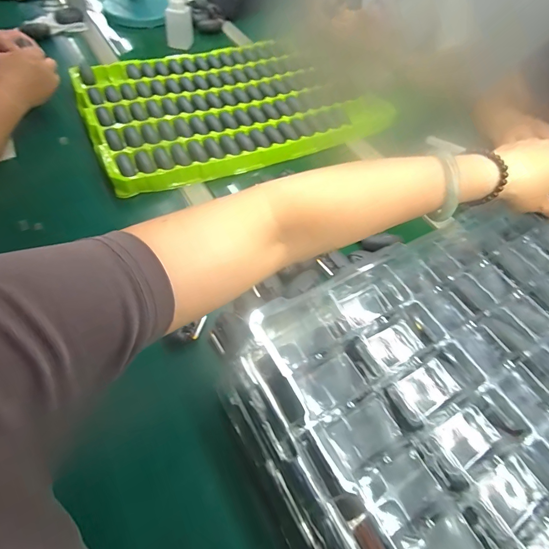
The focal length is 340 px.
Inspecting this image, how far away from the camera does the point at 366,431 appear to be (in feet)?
0.874

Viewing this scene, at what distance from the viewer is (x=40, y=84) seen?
60.7 centimetres

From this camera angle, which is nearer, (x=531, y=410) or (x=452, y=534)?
(x=452, y=534)

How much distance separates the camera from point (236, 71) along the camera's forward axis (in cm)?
79.0

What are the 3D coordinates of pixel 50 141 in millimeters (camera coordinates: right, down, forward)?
(-419, -249, 632)

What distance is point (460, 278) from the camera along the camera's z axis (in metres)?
0.363

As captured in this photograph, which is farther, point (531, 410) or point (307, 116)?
point (307, 116)

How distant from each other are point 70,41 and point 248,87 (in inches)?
20.70

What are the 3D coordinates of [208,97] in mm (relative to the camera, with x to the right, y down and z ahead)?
(-139, -372, 717)

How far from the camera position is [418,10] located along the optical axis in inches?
36.30

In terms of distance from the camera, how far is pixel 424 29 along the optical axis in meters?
0.950

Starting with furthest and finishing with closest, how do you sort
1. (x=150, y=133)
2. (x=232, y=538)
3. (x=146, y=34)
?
(x=146, y=34)
(x=150, y=133)
(x=232, y=538)

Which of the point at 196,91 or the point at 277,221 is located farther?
the point at 196,91

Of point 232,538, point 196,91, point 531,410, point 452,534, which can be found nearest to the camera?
point 452,534

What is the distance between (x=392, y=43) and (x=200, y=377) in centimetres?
107.8

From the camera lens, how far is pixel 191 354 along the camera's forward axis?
42.0 centimetres

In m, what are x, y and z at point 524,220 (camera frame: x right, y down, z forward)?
(0.306, -0.066, 0.422)

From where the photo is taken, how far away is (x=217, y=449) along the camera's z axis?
0.392 m

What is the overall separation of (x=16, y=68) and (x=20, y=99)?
5.0cm

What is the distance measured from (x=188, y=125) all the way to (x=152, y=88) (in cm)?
13.9

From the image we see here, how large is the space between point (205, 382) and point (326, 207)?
0.884 feet

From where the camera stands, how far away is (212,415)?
1.330 feet

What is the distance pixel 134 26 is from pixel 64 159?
0.540 metres
